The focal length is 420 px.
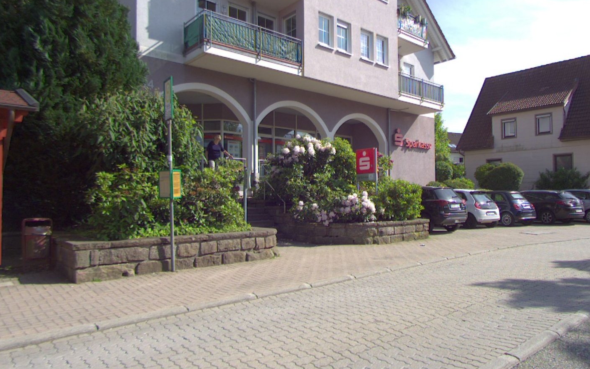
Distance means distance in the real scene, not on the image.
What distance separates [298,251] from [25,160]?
600cm

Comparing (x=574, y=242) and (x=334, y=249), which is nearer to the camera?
(x=334, y=249)

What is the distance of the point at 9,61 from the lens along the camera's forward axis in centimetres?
828

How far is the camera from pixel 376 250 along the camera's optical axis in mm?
9975

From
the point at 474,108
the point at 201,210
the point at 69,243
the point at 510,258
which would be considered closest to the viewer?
the point at 69,243

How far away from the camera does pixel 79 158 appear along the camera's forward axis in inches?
355

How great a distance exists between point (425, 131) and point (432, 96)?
2580 mm

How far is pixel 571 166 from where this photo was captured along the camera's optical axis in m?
29.5

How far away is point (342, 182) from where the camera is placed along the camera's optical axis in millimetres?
12062

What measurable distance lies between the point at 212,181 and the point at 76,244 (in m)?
3.14

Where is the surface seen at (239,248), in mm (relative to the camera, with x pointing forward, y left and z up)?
(8195, 1078, -1200)

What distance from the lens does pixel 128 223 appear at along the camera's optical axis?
735 centimetres

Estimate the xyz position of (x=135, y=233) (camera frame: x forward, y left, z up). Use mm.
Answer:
(7611, 2863, -857)

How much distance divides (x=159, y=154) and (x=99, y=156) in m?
1.15

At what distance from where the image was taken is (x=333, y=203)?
37.8 ft

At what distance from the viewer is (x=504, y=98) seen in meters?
30.9

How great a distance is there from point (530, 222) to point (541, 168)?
461 inches

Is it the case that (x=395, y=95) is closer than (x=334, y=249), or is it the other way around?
(x=334, y=249)

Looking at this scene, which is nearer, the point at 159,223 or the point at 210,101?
the point at 159,223

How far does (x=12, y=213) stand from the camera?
30.0 ft

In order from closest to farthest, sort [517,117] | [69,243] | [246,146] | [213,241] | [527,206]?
[69,243], [213,241], [246,146], [527,206], [517,117]

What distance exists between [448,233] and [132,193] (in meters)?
10.3

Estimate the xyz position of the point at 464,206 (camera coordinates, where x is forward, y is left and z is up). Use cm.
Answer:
(1397, -576, -72)
